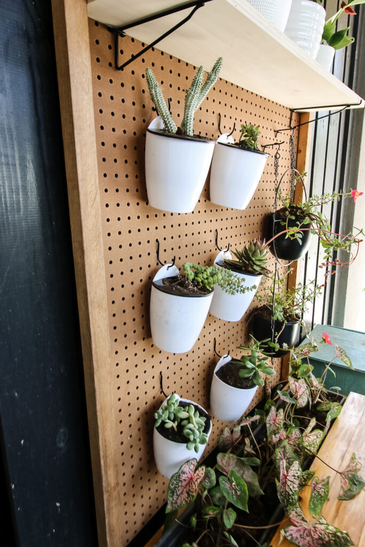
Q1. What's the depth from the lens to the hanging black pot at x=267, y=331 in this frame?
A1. 1165 millimetres

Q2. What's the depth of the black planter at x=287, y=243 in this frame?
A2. 1130 millimetres

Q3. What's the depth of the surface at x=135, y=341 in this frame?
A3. 824 millimetres

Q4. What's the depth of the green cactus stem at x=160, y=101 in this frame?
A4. 695 millimetres

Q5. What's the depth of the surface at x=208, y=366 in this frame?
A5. 1070 millimetres

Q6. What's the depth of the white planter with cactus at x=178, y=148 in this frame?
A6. 671 millimetres

